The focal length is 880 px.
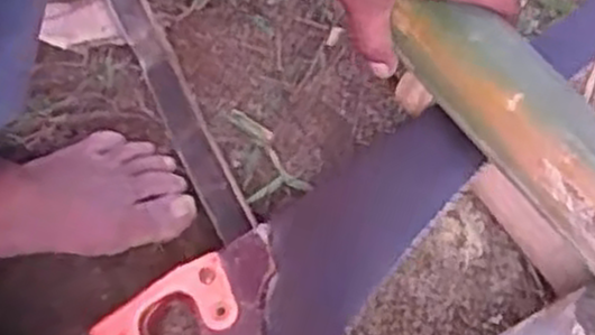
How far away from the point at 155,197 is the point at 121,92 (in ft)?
0.345

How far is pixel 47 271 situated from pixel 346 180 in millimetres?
226

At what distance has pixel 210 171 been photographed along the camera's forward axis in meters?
0.656

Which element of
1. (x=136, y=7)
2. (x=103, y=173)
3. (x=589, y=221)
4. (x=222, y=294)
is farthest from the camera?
(x=136, y=7)

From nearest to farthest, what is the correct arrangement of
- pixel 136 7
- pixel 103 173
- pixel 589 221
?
pixel 589 221, pixel 103 173, pixel 136 7

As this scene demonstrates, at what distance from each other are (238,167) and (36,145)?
0.155 metres

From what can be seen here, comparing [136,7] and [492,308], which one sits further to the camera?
[136,7]

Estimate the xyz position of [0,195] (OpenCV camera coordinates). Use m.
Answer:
(-0.193, 0.019, 0.590)

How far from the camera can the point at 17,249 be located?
608mm

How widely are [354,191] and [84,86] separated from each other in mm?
232

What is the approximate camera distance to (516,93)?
19.04 inches

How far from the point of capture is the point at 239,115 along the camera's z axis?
0.677m

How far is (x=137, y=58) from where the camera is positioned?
0.705m

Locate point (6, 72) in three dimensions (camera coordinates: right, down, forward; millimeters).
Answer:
(-177, -58, 556)

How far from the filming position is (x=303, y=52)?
2.260 ft

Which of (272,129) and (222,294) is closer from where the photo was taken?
(222,294)

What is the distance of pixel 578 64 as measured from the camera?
57.3cm

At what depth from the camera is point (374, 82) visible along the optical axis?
2.206 ft

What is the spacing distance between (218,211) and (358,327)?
0.134m

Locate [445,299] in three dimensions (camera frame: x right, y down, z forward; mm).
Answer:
(105, 94, 615)

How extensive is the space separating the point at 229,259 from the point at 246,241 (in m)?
0.016

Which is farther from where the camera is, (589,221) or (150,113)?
(150,113)

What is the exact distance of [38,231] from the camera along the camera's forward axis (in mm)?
609
